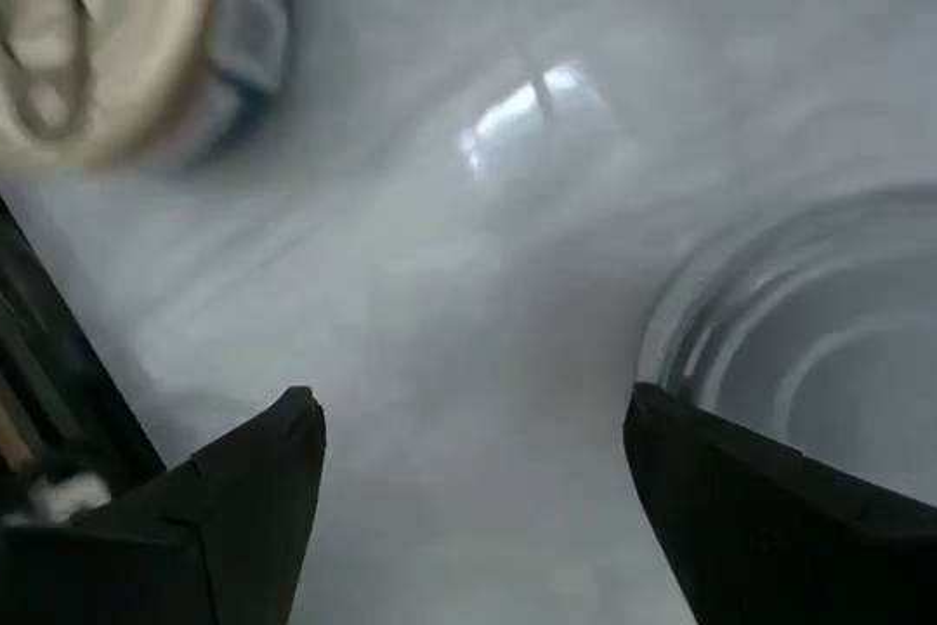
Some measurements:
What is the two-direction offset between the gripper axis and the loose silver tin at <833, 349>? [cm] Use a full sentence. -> To aim the arm at the loose silver tin at <833, 349>, jog it 8.6 cm to the right and 0.4 cm up.
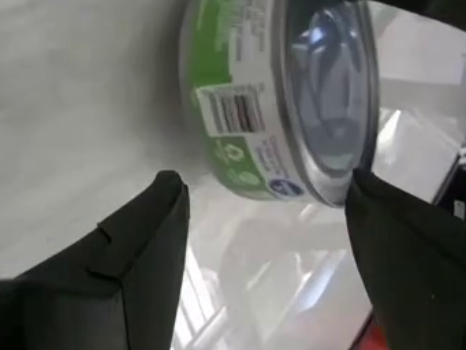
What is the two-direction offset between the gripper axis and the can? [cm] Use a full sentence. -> To aim the arm at the can, jog it 0.3 cm to the right and 2.7 cm up.
